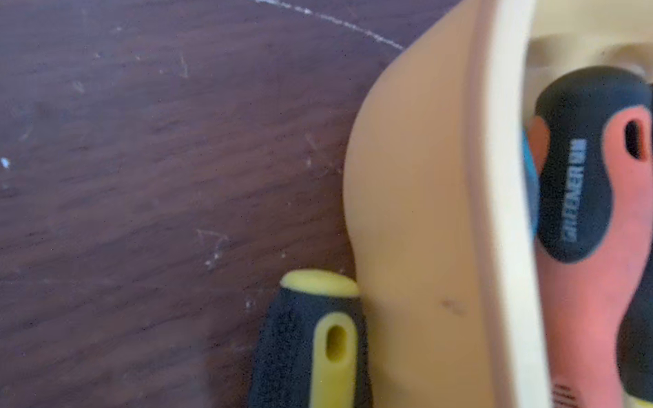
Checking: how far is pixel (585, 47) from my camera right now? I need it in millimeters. 156 millimeters.
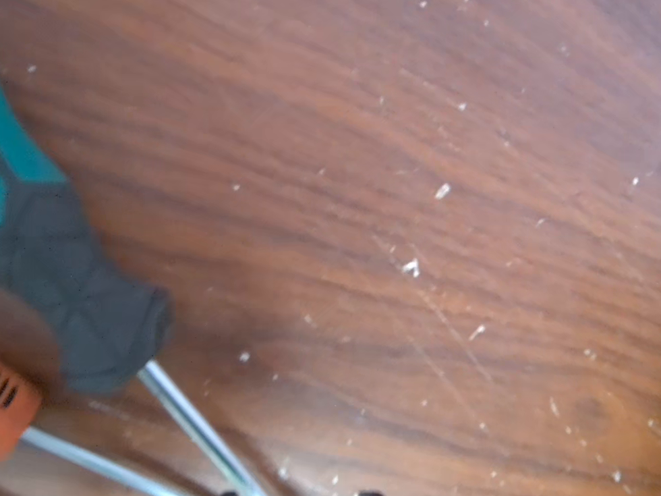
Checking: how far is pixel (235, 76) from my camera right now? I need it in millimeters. 117 millimeters.
